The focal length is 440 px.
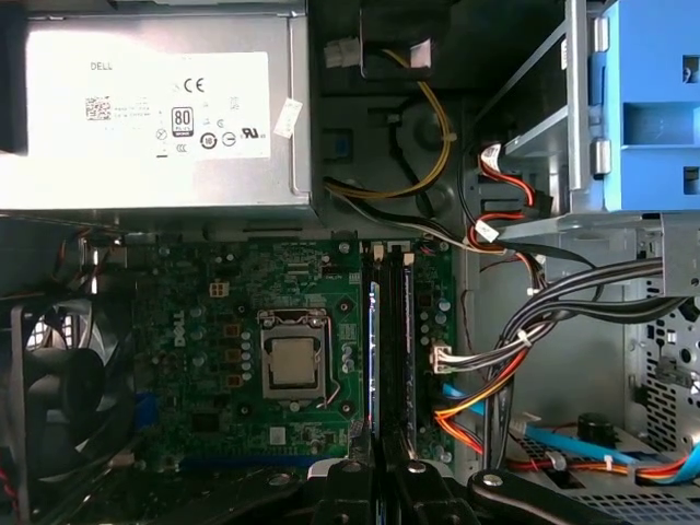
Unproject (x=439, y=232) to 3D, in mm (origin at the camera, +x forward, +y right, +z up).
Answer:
(310, 65, 26)

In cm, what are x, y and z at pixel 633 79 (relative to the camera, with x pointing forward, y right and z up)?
(16.5, 11.0, 7.3)

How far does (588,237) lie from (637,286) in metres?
0.10

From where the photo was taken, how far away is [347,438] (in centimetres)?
31.9

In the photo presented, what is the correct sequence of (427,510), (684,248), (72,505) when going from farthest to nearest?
(72,505)
(684,248)
(427,510)

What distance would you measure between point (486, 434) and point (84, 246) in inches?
10.93

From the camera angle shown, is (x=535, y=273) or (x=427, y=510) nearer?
(x=427, y=510)

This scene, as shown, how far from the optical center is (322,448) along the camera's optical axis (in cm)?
32.0

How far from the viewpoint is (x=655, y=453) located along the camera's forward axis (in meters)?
0.29

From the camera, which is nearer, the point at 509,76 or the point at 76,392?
the point at 76,392

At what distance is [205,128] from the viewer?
17.5 centimetres

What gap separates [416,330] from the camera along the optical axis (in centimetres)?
31.3

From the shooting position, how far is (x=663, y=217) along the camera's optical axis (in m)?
0.17

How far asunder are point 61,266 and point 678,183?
0.972 feet

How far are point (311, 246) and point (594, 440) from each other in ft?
0.79

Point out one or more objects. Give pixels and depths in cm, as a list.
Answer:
- processor socket (292, 362): 31.3 cm
- motherboard (219, 362): 31.8 cm

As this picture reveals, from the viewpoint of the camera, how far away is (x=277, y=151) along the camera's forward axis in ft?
0.57

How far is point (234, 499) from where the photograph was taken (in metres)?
0.09
